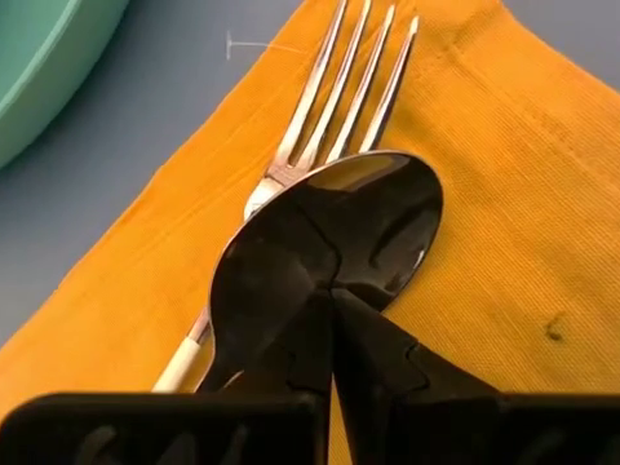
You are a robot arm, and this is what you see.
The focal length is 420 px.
estimated 3D distance, pixel <602, 198> to pixel <535, 27>: 0.045 m.
est. distance pixel <486, 92> to pixel <373, 345>: 0.076 m.
camera-nearest of pixel <151, 434> and pixel <486, 92>: Pixel <151, 434>.
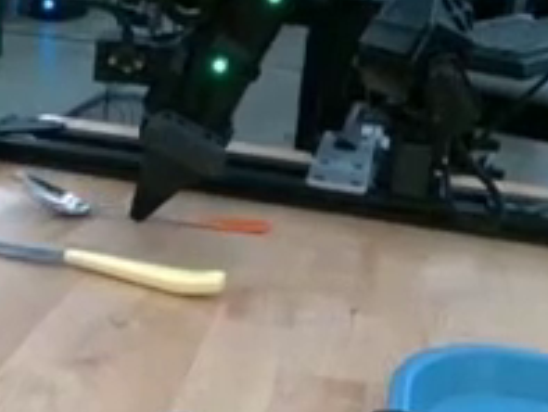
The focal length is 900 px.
estimated 3D distance, pixel <407, 182> to pixel <254, 363>: 0.310 m.
est. distance pixel <40, 196> to pixel <112, 354>: 0.253 m.
camera-nearest of pixel <315, 335> and pixel <407, 182>: Pixel <315, 335>.
